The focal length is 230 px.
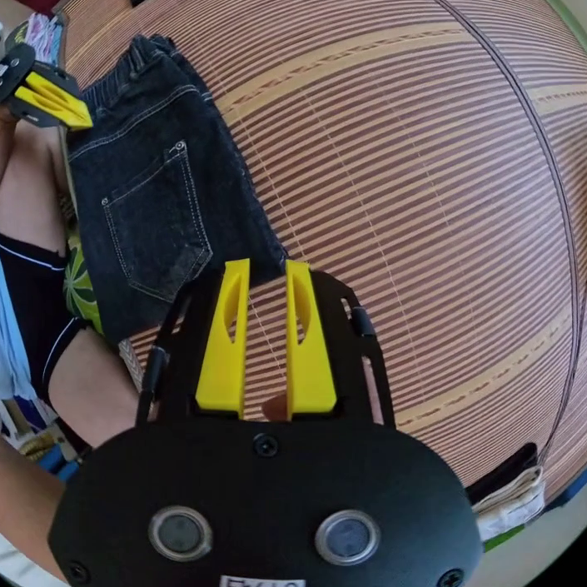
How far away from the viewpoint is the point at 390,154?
0.285 metres

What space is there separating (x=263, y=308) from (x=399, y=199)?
0.263 meters

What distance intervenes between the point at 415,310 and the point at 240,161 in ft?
1.104

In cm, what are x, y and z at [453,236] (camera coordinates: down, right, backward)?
(-7.7, 24.0, -29.9)

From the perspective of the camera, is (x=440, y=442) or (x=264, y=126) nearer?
(x=264, y=126)

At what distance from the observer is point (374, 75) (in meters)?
0.255

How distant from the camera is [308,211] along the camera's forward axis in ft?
1.066

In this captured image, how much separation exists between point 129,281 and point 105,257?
7.7 cm

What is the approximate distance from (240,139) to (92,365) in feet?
2.185

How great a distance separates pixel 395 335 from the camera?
1.134 ft

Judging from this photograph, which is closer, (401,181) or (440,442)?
(401,181)

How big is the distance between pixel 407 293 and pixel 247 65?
0.460 m

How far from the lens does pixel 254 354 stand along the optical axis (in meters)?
0.395

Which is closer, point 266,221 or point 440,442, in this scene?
point 266,221

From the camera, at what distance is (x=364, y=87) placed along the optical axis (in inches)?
10.36

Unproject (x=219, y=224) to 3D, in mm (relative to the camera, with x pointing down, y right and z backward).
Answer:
(-93, -100, -295)

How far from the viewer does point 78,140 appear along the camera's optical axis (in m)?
0.284

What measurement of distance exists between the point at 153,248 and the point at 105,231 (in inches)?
5.35

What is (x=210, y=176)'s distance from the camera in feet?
0.924

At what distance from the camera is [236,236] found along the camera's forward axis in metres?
0.294

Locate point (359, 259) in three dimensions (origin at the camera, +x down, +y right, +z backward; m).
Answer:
(-0.048, 0.096, -0.330)
